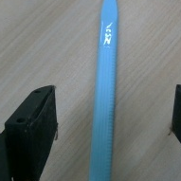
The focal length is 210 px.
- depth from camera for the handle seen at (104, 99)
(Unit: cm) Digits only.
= 13.2
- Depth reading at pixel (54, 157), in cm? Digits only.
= 13.1
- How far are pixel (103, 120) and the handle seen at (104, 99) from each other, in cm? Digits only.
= 1.4
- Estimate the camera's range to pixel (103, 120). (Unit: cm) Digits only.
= 13.0
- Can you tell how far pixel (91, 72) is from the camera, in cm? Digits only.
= 13.8
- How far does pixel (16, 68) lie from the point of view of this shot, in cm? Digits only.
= 14.3
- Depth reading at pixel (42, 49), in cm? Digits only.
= 14.4
